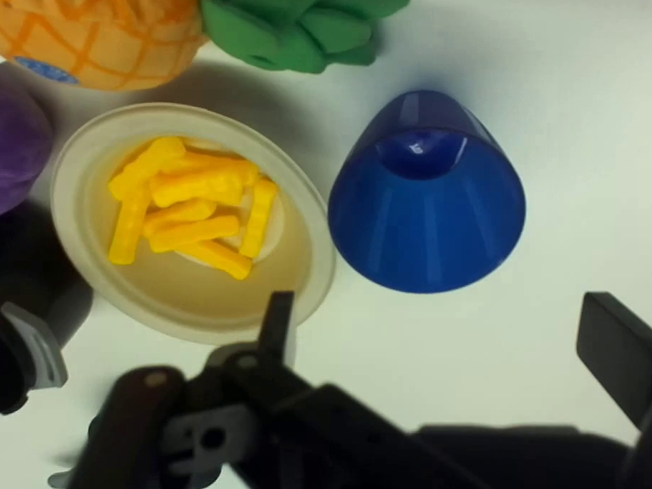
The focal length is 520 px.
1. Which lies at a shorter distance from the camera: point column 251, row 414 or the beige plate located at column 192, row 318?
Point column 251, row 414
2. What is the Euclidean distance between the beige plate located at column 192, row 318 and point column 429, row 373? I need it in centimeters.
17.3 centimeters
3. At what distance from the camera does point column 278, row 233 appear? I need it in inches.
12.4 inches
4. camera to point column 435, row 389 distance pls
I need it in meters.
0.389 meters
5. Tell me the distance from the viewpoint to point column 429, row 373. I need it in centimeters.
37.8 centimeters
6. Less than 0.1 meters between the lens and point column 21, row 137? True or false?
False
